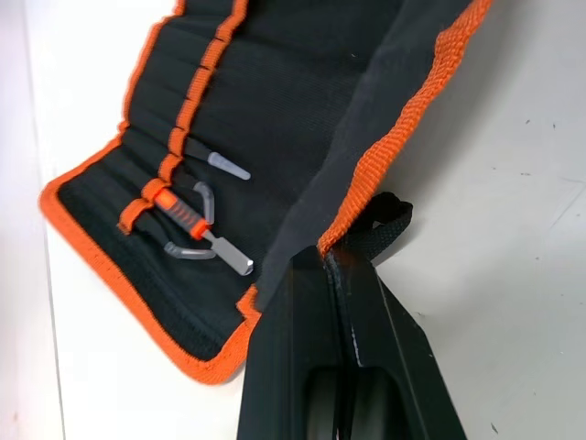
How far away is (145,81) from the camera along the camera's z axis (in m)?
0.219

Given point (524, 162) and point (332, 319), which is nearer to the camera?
point (332, 319)

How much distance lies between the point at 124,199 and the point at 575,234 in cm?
19.8

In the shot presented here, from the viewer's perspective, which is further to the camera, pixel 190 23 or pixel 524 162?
pixel 190 23

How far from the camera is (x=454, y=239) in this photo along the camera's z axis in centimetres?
12.0

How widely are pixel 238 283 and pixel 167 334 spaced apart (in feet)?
0.136

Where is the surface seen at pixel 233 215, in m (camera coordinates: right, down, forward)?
(-0.026, -0.001, 0.161)

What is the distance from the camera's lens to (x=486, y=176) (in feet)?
0.386

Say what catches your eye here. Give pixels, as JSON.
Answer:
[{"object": "black tie strap", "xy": [385, 225]}]

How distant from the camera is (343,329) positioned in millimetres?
64

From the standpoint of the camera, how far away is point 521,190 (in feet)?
0.368

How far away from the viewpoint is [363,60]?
137 millimetres

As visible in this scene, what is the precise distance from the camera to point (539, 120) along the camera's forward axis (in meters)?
0.112

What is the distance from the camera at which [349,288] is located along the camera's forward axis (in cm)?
7.0

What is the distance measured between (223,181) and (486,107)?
0.110m

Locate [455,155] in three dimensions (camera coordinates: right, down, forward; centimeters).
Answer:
(5.6, -2.2, 12.4)

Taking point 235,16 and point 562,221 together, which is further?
point 235,16

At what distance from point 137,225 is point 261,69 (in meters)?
0.100
